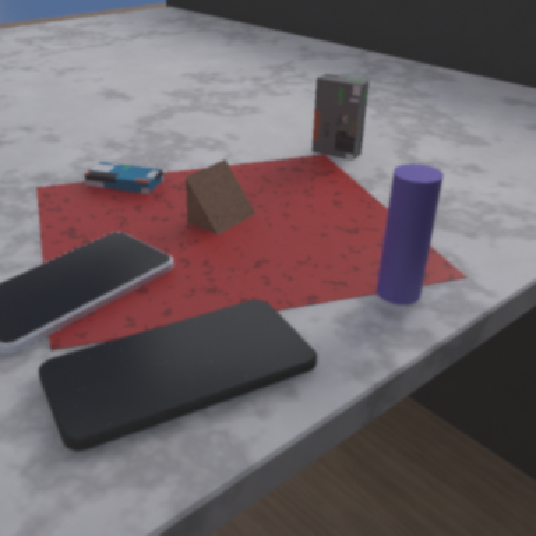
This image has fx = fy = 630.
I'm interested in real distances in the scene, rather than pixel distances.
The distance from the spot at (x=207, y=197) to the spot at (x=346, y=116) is 20.1 cm.
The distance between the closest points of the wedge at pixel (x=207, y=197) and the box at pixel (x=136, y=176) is 6.5 cm.
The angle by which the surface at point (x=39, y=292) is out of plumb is 90 deg.
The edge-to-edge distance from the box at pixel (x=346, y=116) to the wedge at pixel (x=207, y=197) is 15.7 cm.
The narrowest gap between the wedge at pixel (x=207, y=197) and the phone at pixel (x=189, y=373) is 10.5 cm.
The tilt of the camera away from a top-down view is 59 deg.
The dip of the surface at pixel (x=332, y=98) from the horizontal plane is 90 deg.
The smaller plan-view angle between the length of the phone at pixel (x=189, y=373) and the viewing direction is 59 deg.
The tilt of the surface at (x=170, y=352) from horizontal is 0 deg.
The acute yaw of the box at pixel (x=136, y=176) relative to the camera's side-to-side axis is 15 deg.
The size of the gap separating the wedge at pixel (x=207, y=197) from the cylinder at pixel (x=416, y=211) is 13.6 cm.
